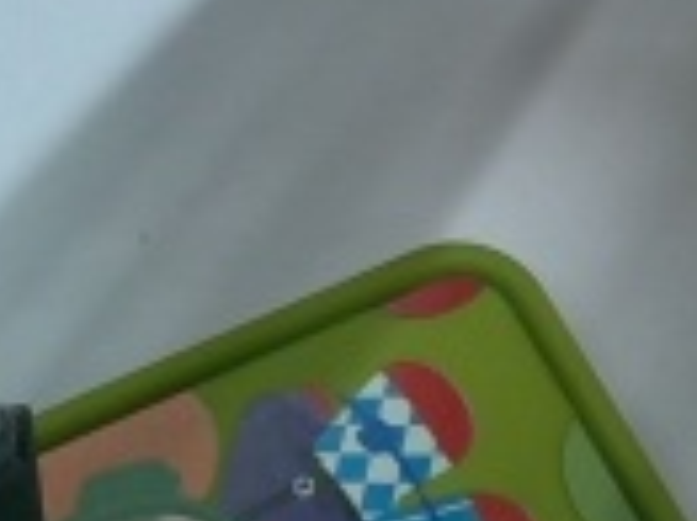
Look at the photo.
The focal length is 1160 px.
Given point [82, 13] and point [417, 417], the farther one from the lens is point [82, 13].
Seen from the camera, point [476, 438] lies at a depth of 6.8 inches.
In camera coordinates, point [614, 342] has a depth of 7.6 inches.
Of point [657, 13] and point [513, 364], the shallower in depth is point [513, 364].
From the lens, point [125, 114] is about 8.6 inches away.
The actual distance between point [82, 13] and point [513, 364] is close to 4.3 inches.
